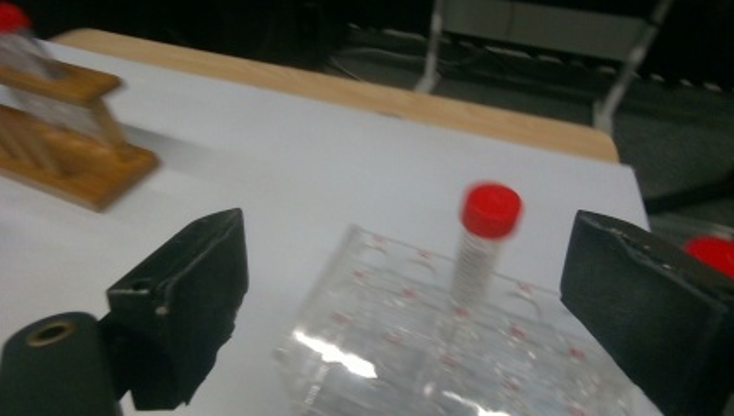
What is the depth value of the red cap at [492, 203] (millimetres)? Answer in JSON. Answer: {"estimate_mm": 132}
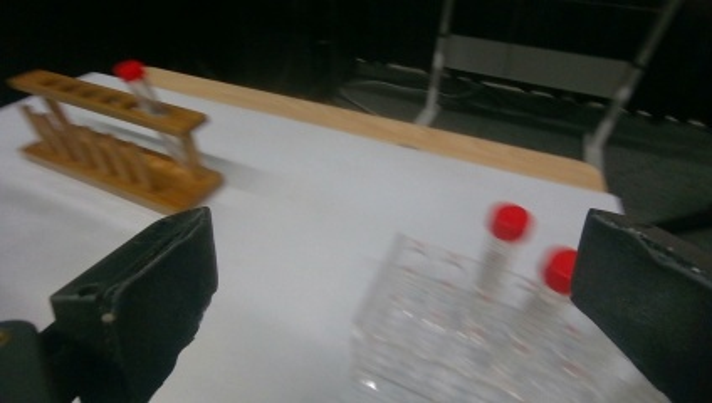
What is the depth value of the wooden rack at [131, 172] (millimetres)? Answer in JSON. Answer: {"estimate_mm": 376}
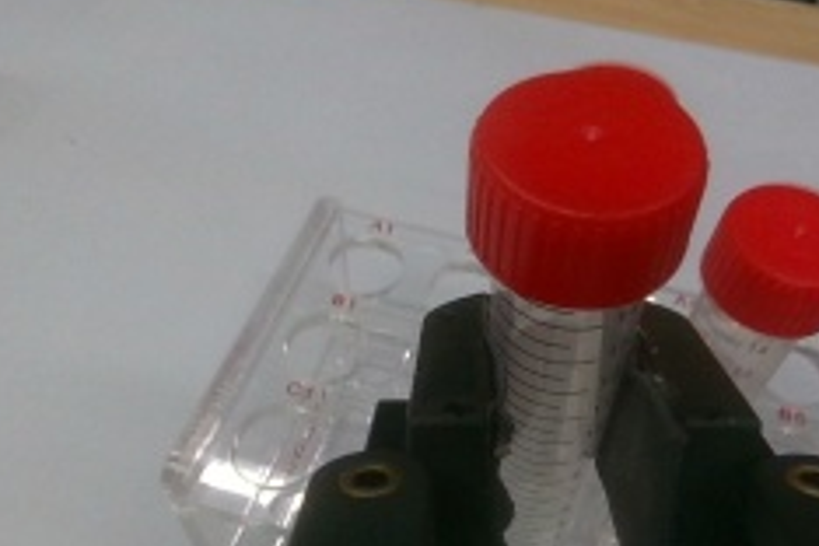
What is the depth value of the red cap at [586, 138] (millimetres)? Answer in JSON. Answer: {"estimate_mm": 54}
